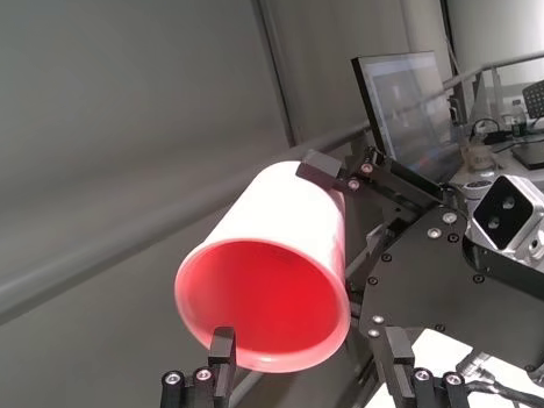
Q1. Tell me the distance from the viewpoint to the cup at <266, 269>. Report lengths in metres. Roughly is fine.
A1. around 0.2 m

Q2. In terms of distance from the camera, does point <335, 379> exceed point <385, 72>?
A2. yes

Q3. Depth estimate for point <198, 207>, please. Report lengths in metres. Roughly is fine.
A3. around 0.7 m

